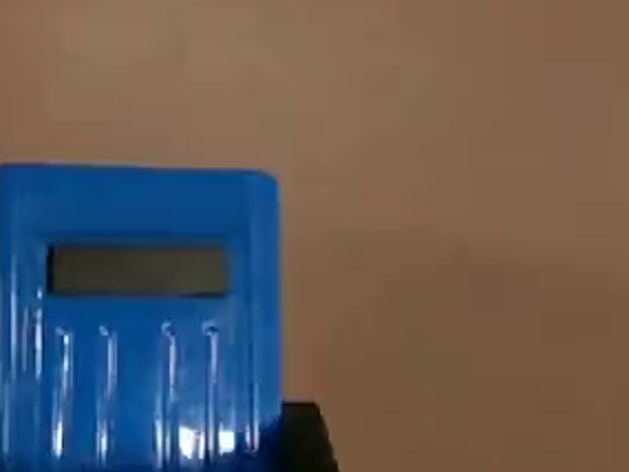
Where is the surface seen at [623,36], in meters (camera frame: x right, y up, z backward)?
(0.134, 0.089, -0.389)

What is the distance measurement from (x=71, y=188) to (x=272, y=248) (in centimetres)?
3.5

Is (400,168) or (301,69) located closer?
(301,69)

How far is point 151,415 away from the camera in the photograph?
0.138m

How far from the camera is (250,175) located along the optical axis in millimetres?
142

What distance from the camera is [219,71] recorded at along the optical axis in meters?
0.320

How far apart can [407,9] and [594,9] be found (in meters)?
0.091

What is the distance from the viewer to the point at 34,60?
0.957ft

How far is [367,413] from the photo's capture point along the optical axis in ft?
1.206

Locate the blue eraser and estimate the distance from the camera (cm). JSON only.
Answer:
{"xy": [129, 376], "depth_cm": 13.7}

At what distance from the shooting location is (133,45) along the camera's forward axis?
1.001 feet

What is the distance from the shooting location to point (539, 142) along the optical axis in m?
0.380

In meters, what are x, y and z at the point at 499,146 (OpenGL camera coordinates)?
(0.077, 0.039, -0.373)

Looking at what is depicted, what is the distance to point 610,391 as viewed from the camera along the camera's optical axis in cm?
41.4

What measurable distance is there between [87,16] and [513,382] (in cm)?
23.8

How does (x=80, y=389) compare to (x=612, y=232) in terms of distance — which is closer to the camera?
(x=80, y=389)

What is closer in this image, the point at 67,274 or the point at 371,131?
the point at 67,274

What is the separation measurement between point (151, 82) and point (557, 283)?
200 millimetres
